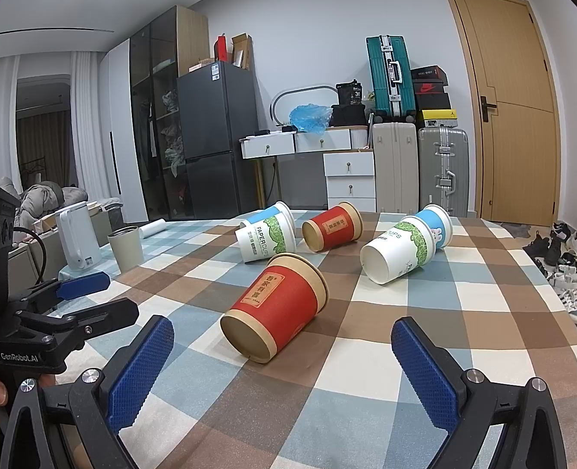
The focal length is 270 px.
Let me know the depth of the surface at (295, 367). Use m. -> 0.20 meters.
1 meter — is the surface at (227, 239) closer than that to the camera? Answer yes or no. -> Yes.
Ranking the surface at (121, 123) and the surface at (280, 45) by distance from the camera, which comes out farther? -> The surface at (121, 123).
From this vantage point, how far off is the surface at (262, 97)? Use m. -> 2.27 meters.
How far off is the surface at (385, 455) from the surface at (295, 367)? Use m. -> 0.11 meters.
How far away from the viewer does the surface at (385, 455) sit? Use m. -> 0.11 meters.
